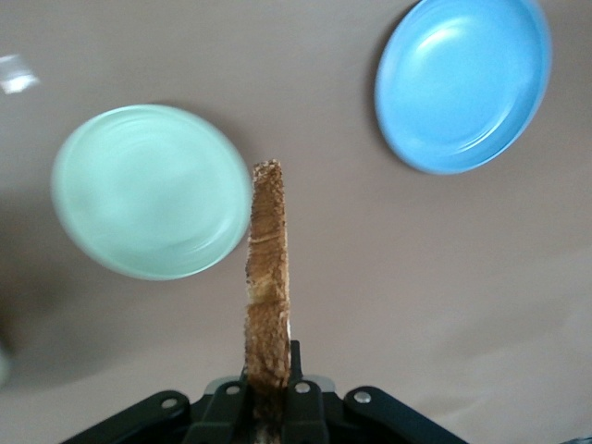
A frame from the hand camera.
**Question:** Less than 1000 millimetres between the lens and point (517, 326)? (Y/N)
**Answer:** Y

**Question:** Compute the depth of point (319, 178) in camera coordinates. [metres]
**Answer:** 0.434 metres

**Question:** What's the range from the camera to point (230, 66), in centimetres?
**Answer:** 37.0 centimetres

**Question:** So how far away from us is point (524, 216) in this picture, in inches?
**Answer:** 19.7 inches

